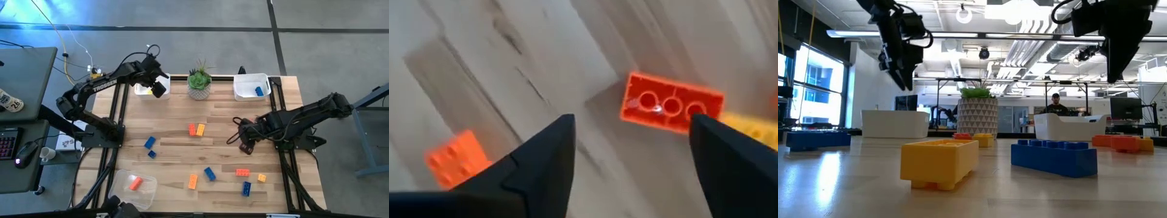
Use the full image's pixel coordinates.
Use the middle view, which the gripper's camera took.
Q: What is the projected distance from the fingertips to the red-orange block @ (671, 103) along the approach direction? Use cm. Leave out the unit.
A: 9
Q: Can you confirm the jaws are lined up with the red-orange block @ (671, 103) to within 3 centimeters? Reply YES or NO.
A: NO
